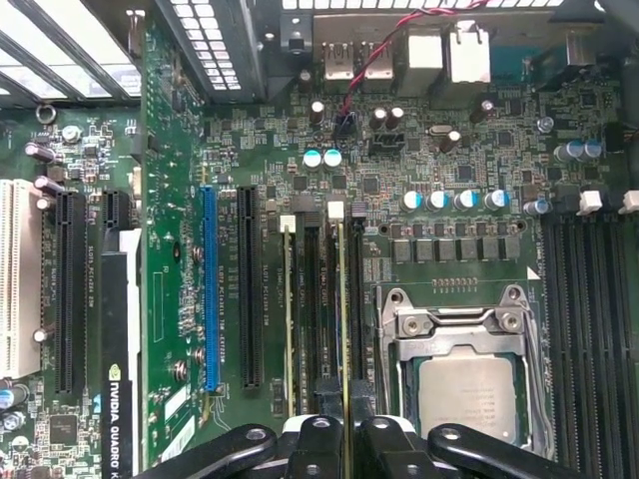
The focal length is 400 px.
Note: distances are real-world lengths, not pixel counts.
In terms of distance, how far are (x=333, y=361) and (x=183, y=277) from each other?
0.263 feet

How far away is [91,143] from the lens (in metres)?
0.190

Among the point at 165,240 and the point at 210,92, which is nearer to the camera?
the point at 165,240

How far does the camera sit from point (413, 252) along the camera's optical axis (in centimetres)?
18.8

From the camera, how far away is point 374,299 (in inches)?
7.36

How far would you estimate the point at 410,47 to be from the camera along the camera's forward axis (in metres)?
0.167

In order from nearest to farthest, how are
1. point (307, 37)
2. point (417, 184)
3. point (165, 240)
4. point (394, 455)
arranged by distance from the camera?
1. point (394, 455)
2. point (165, 240)
3. point (307, 37)
4. point (417, 184)

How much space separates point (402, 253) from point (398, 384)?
0.060 meters

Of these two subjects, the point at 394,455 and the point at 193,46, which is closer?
the point at 394,455

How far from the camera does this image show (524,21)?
0.165 m

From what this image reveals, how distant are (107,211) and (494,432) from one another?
20.2 cm

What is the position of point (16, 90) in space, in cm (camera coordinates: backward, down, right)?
(-17.4, -6.9, -13.4)

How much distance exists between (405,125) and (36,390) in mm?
215

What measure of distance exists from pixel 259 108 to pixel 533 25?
0.127 metres

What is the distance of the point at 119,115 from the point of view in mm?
191

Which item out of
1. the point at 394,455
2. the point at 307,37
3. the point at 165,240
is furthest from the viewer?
the point at 307,37

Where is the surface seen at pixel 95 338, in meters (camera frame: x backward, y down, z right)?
(-0.183, 0.044, -0.104)

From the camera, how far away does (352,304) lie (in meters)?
0.183

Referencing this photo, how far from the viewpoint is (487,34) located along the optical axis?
0.169 meters

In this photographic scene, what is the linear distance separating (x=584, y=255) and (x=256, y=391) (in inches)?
6.66

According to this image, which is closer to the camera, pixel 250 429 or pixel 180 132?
pixel 250 429

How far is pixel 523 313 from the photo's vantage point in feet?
0.609

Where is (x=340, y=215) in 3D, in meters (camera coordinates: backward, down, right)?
(-0.170, -0.013, 0.010)
